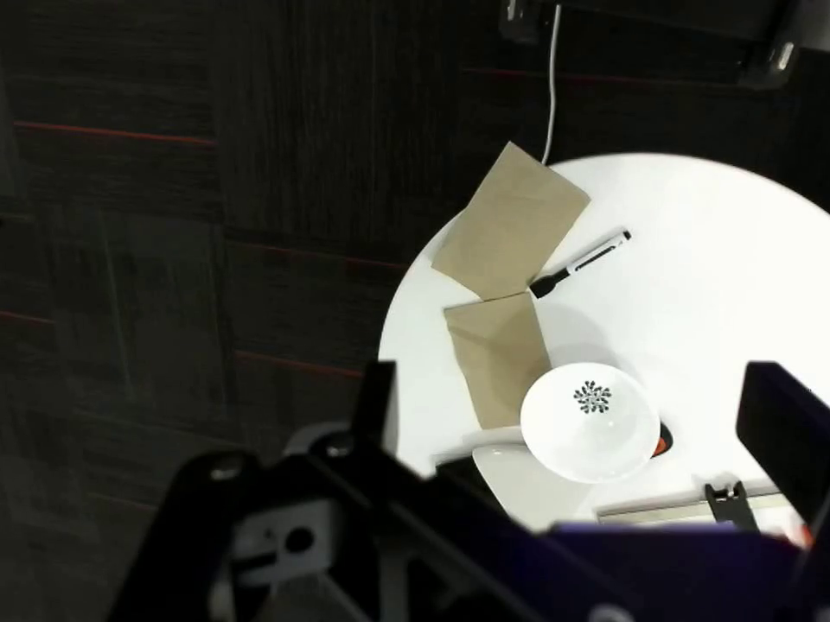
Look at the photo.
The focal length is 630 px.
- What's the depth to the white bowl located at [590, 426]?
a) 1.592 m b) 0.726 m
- b)
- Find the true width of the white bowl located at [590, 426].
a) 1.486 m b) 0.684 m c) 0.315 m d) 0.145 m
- d)
